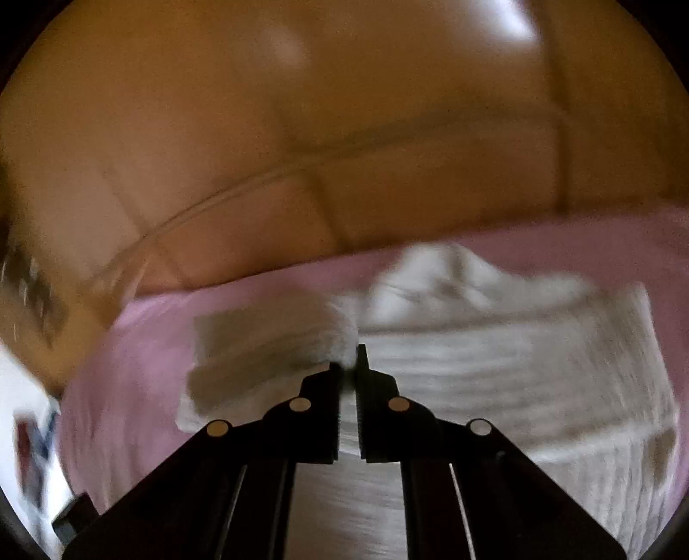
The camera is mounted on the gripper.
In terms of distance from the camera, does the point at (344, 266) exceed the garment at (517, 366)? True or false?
true
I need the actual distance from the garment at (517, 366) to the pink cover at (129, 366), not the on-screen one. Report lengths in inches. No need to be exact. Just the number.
23
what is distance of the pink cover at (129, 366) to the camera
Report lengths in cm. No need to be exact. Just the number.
37
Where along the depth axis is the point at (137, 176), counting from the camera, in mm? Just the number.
314
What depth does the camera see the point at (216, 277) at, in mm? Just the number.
471
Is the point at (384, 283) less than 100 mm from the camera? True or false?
false
